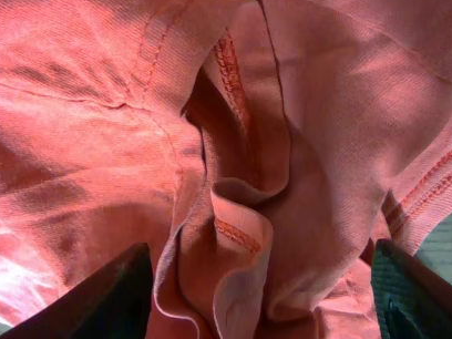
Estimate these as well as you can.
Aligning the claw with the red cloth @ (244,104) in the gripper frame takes 0.01 metres left and 0.03 metres up.
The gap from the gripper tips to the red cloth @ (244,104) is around 0.05 metres.
